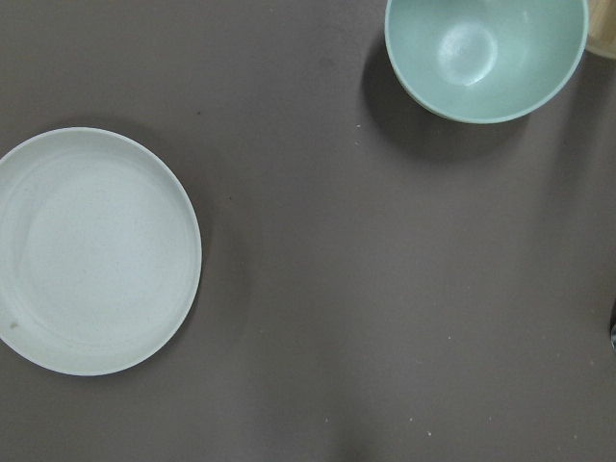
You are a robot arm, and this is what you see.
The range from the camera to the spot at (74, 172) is 36.8 cm.
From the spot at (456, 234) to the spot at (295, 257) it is 13.1 cm.
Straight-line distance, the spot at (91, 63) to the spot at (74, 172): 9.3 cm.
